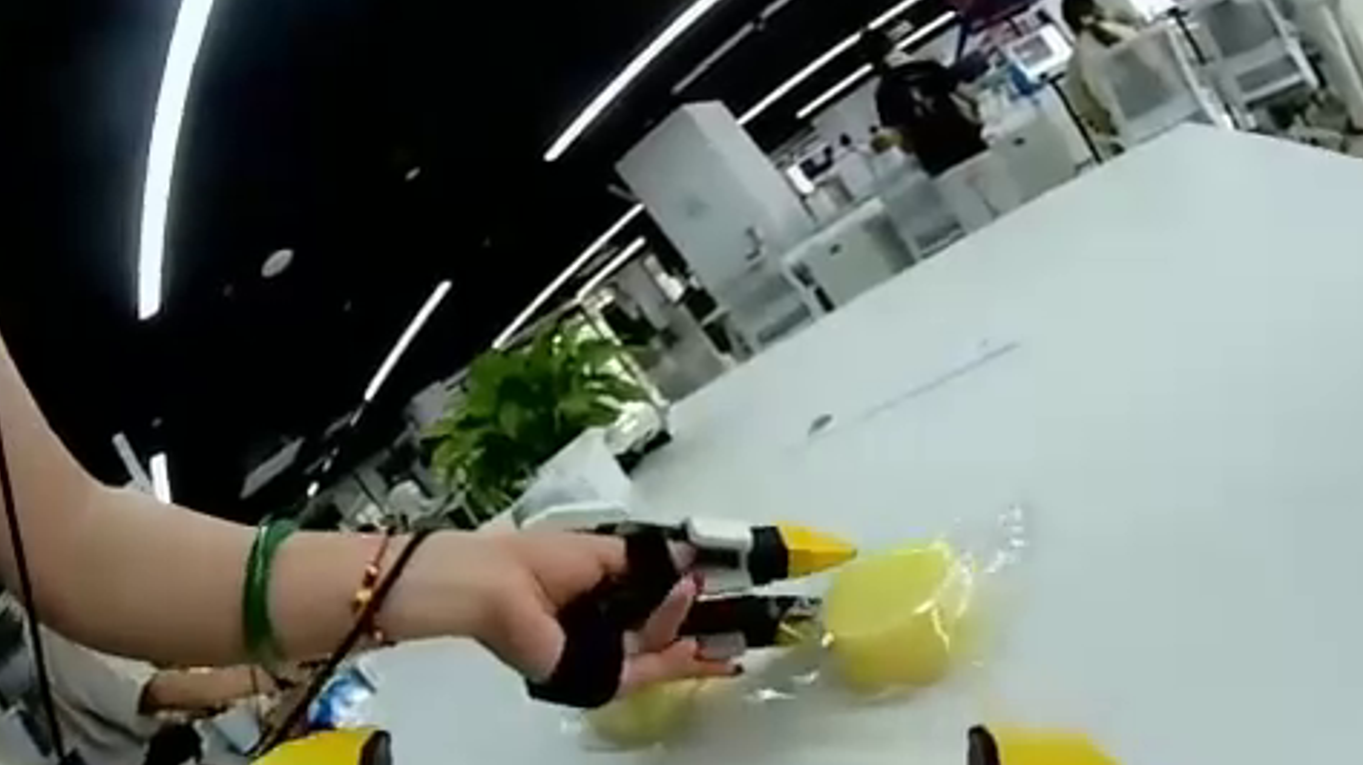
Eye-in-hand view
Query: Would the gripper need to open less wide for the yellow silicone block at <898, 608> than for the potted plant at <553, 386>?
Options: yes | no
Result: yes
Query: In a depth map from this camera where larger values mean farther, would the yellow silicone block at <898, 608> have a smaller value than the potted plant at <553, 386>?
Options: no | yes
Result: yes
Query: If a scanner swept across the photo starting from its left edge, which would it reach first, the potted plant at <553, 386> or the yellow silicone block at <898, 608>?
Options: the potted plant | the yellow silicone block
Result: the potted plant
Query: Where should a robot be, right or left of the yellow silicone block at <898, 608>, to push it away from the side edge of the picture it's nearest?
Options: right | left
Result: right
